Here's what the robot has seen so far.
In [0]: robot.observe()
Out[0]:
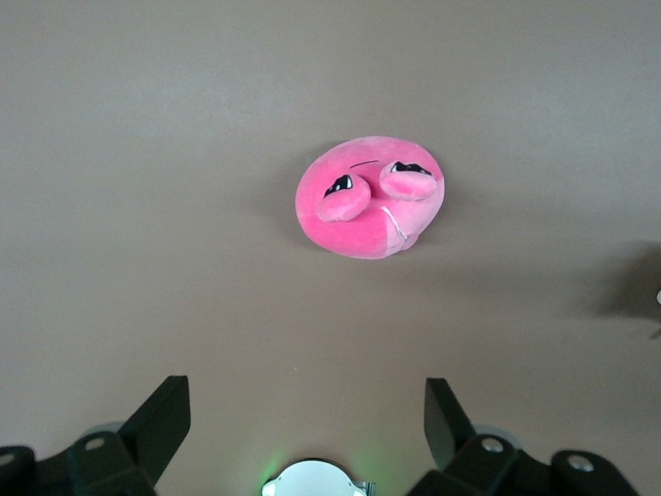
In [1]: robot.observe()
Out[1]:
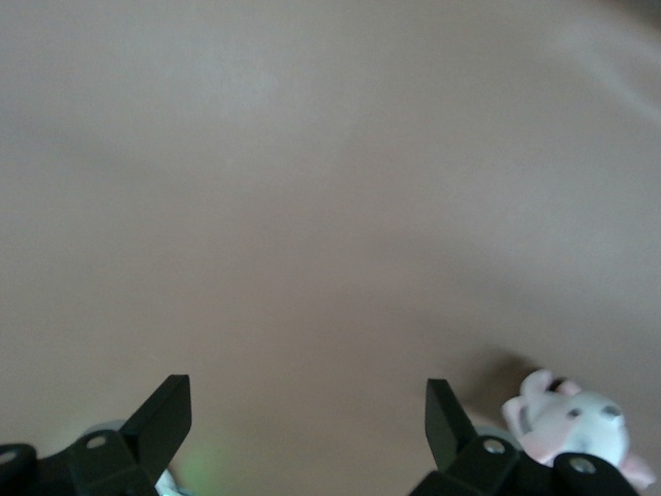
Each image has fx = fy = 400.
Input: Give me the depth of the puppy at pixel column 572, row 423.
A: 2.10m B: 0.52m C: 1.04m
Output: B
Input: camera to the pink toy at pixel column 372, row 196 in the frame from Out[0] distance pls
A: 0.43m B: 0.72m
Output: A
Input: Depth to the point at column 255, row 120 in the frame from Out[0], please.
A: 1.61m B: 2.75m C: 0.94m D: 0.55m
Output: D
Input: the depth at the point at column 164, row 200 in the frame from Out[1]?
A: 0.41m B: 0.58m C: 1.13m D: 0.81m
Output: B
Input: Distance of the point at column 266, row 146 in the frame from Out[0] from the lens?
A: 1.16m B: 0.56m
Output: B
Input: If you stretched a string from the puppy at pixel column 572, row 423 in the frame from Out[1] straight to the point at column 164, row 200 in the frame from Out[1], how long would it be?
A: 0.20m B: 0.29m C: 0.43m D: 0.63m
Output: D
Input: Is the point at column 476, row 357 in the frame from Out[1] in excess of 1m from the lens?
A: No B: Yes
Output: A
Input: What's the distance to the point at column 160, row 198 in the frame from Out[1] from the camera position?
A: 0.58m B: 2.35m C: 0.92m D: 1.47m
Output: A
